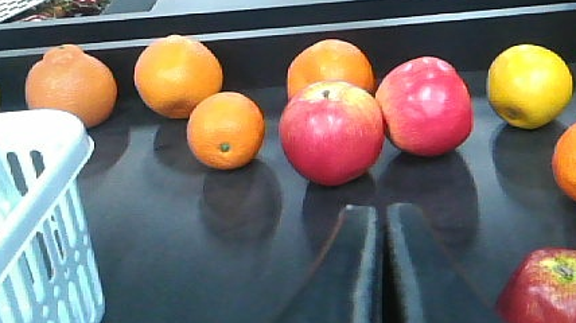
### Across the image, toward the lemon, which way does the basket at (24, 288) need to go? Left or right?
Right.

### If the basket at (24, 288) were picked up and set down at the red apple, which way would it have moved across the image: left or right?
Right.

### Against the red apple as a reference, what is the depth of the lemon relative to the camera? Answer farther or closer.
Farther.

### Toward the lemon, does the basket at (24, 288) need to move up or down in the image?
Up.

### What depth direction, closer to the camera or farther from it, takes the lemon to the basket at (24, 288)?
Closer.

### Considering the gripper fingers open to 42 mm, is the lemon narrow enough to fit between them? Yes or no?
No.

